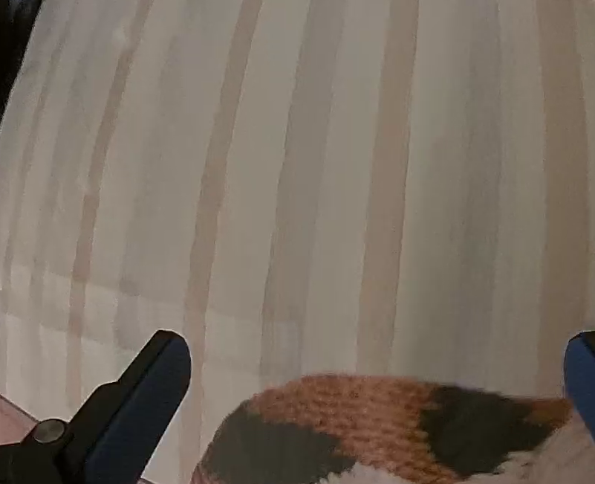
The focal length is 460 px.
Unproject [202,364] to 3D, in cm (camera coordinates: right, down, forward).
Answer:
(-4.1, 5.2, 18.5)

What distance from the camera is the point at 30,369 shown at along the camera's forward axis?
23.5cm

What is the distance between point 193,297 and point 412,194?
0.101 m

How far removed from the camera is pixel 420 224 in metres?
0.156

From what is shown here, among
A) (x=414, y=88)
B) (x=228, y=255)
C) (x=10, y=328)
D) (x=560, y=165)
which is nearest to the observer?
(x=560, y=165)

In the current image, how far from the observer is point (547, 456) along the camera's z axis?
126 mm

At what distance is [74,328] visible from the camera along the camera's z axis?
0.221 meters

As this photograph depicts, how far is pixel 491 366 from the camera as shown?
139 mm

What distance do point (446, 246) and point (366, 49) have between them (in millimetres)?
88

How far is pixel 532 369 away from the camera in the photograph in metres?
0.134

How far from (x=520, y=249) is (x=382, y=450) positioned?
8.7 cm

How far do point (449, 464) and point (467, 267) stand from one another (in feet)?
0.234

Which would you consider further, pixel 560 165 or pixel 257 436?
pixel 257 436

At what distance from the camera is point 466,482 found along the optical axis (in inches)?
5.36

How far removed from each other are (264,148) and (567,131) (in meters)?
0.121

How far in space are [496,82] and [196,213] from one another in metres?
0.136

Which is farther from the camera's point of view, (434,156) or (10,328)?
(10,328)

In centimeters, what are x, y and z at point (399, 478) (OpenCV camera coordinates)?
(3.3, 8.7, 14.6)

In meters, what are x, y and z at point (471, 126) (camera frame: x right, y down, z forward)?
(0.063, -0.042, 0.153)

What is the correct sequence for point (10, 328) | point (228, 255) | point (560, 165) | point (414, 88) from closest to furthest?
point (560, 165) < point (414, 88) < point (228, 255) < point (10, 328)

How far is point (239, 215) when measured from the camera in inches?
7.37

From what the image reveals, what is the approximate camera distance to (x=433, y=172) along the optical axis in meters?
0.157

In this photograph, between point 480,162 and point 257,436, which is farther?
point 257,436
